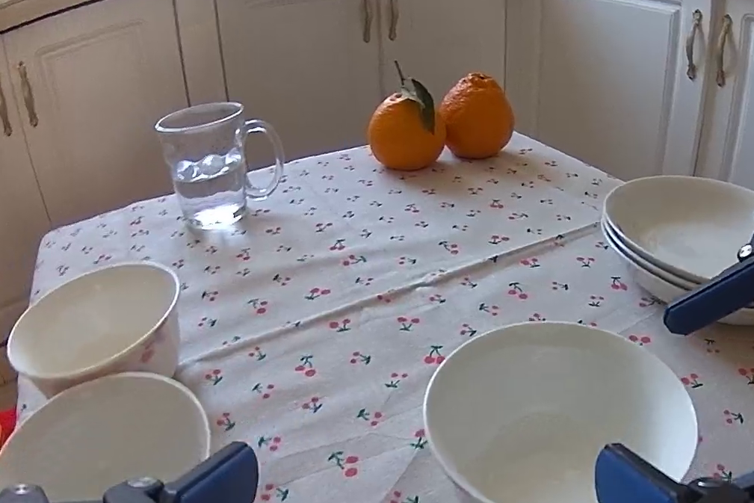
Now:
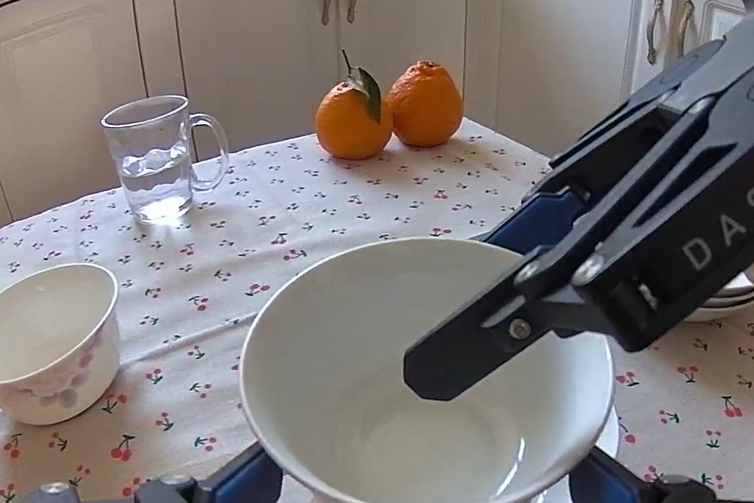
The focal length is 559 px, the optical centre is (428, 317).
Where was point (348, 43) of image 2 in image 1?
[394, 58]
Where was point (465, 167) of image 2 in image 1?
[519, 178]
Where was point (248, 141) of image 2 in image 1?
[298, 152]
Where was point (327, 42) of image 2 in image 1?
[369, 60]
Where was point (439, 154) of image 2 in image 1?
[491, 165]
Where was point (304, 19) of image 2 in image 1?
[346, 36]
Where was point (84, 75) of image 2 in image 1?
[127, 89]
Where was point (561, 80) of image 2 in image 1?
[602, 97]
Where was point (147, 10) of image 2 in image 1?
[189, 25]
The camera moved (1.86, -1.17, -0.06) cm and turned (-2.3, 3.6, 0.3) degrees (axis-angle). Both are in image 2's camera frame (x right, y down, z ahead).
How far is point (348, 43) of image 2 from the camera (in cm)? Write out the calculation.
In image 1: (394, 58)
Lens distortion: too large to triangulate
Depth by eye ≈ 120.5 cm
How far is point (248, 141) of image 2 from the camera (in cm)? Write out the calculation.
In image 1: (298, 152)
Lens distortion: too large to triangulate
Depth by eye ≈ 120.6 cm
